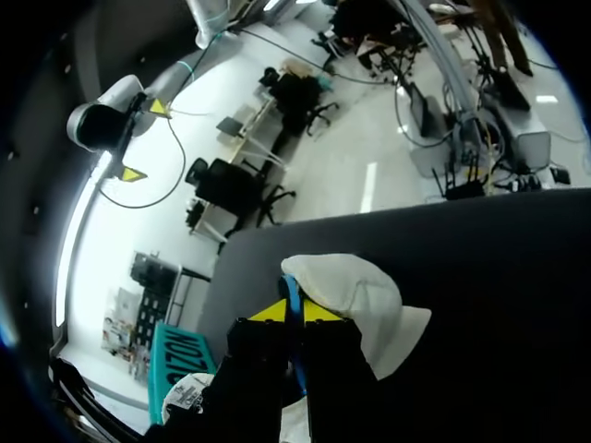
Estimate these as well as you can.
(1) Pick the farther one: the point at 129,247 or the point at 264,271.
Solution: The point at 129,247 is the more distant one.
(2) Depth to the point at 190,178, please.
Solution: Estimated at 1.56 metres.
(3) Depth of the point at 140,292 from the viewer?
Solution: Its depth is about 1.79 metres.
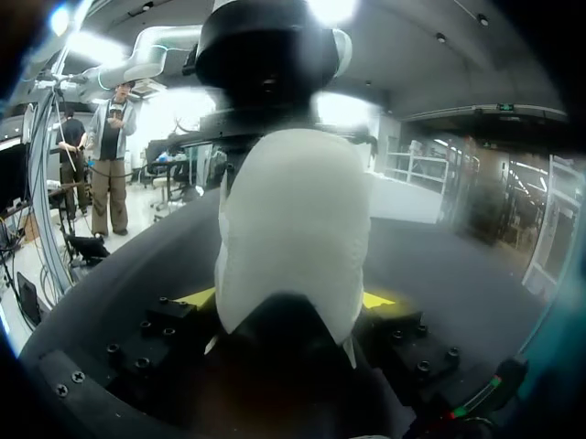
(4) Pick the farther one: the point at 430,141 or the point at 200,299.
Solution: The point at 430,141 is the more distant one.
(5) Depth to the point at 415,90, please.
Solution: Estimated at 2.88 metres.
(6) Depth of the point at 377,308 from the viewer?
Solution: Its depth is about 0.08 metres.
